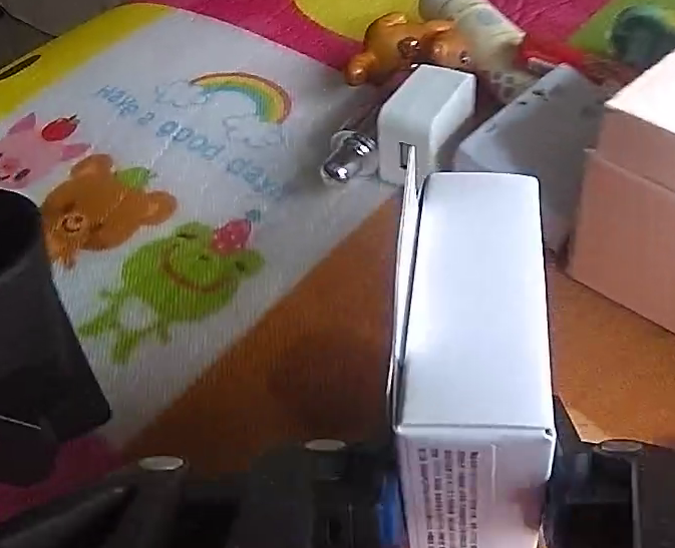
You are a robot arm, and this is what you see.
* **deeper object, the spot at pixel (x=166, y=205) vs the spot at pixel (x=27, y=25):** The spot at pixel (x=27, y=25).
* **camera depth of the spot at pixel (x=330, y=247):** 26.4 centimetres.
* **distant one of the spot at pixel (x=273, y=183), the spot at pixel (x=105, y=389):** The spot at pixel (x=273, y=183).
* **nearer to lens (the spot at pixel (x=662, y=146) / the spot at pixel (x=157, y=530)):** The spot at pixel (x=157, y=530).
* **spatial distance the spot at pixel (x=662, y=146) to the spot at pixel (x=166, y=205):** 18.3 centimetres.
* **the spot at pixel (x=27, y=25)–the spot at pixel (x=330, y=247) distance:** 104.5 centimetres.
